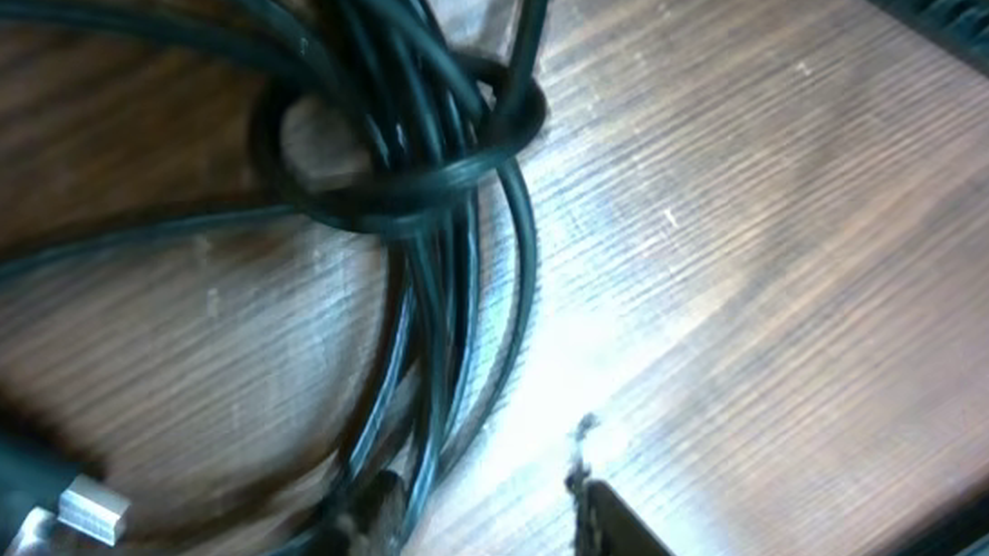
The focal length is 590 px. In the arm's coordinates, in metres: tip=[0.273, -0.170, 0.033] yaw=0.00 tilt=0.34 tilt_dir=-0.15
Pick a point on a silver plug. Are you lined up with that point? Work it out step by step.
Silver plug: at (76, 509)
Where the gripper would land: (436, 373)
Gap right in the picture ≈ -0.073 m
Gap up in the picture ≈ -0.017 m
Picture right, in the arm's axes = (cos(yaw), sin(yaw)) = (cos(0.00), sin(0.00)) = (1.000, 0.000)
Picture up, in the arm's axes = (-sin(yaw), cos(yaw)) = (0.000, 1.000)
Move = gap right × picture right + gap up × picture up = -0.073 × (1.000, 0.000) + (-0.017) × (0.000, 1.000) = (-0.073, -0.017) m
New position = tip + move = (0.273, -0.170) + (-0.073, -0.017) = (0.200, -0.187) m
Distance to move = √((-0.073)² + (-0.017)²) = 0.075 m
Lined up (within 0.02 m)? 0.075 ≥ 0.02, so no
